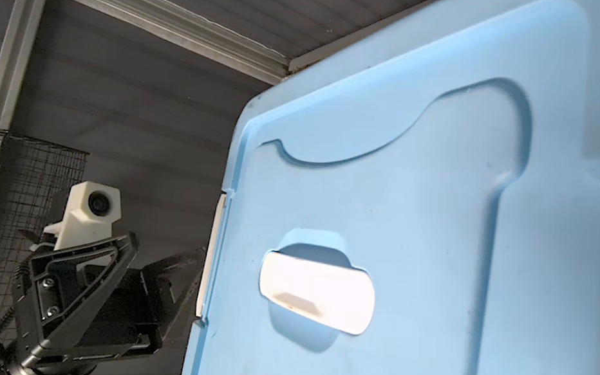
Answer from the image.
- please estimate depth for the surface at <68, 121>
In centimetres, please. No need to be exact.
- Close to 76 cm.
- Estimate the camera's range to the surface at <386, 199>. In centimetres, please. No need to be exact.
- 17 cm or so.
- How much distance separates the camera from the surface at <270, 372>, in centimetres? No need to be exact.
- Around 23 cm.
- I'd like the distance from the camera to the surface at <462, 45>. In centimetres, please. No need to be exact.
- Somewhere near 15 cm.
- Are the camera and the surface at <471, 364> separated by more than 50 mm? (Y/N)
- Y
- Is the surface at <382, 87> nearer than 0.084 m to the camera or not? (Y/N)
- N
